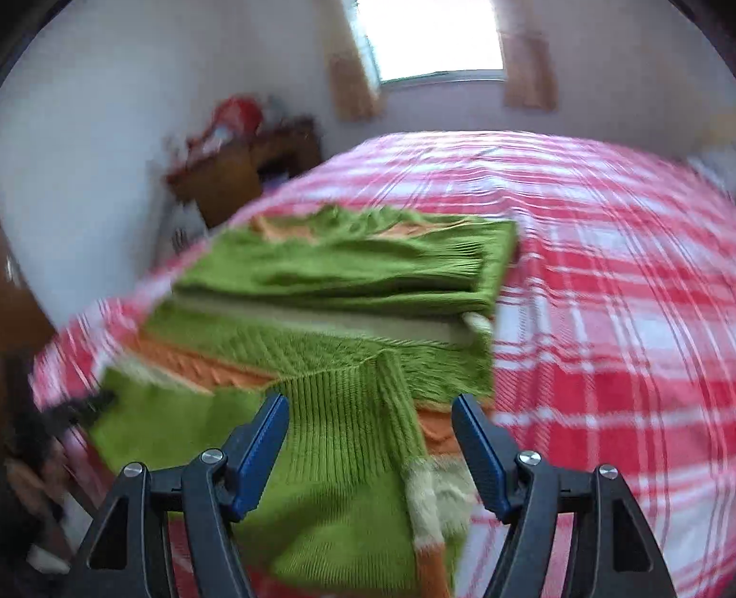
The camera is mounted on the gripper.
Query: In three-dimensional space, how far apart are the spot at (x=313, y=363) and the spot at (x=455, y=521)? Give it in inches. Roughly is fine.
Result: roughly 6 in
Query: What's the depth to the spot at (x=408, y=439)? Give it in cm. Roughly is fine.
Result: roughly 13 cm
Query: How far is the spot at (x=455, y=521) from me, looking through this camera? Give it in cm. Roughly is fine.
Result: roughly 10 cm
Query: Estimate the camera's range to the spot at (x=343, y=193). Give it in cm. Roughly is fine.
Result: roughly 54 cm
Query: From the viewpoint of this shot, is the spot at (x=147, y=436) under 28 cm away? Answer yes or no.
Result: yes
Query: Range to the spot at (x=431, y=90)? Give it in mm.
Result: roughly 1679 mm
